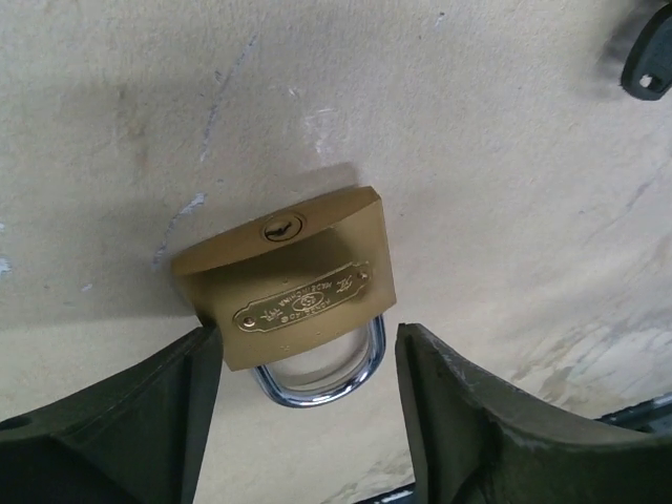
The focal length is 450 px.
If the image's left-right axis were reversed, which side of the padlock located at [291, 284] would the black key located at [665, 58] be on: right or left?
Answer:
left
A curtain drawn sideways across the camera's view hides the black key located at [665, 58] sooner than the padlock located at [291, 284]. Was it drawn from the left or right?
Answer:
right
